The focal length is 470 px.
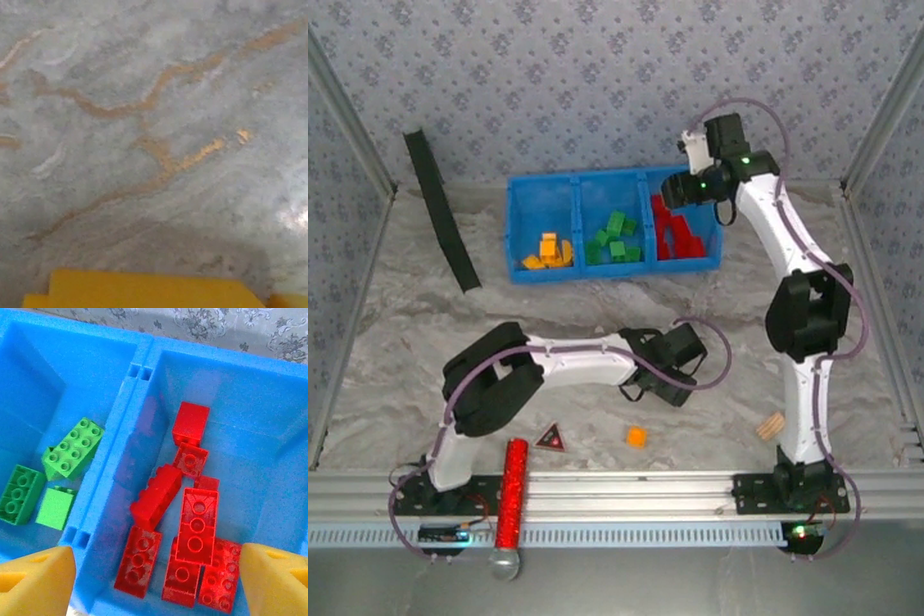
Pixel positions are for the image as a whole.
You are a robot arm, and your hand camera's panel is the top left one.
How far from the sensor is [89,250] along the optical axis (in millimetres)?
93

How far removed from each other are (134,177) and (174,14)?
0.033m

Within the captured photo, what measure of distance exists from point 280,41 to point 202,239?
4.2 centimetres

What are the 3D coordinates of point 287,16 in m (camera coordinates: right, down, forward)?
(0.026, -0.027, 0.096)

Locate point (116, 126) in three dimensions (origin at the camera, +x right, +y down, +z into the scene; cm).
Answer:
(-0.7, -0.5, 9.2)

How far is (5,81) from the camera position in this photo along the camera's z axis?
0.087 meters

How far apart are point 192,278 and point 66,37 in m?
0.054

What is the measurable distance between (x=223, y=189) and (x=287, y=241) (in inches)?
0.67

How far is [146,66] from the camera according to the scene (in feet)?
0.302

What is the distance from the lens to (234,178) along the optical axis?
9.7 cm

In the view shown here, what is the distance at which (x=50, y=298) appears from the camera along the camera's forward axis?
76 mm

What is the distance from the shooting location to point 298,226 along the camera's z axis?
0.100 m

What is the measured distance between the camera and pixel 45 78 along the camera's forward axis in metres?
0.089

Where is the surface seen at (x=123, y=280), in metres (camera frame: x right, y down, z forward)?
(-0.006, 0.024, 0.089)

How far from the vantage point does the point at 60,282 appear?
8.4 cm

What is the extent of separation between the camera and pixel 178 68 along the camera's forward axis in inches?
3.67

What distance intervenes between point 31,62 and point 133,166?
0.028 m
